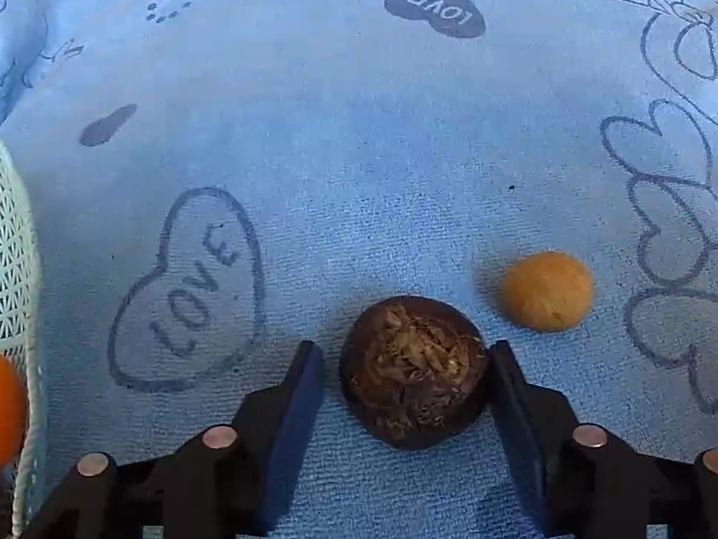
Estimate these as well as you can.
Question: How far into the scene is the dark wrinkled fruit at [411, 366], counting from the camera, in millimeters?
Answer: 106 millimeters

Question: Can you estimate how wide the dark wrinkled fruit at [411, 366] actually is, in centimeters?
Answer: 3.7 centimeters

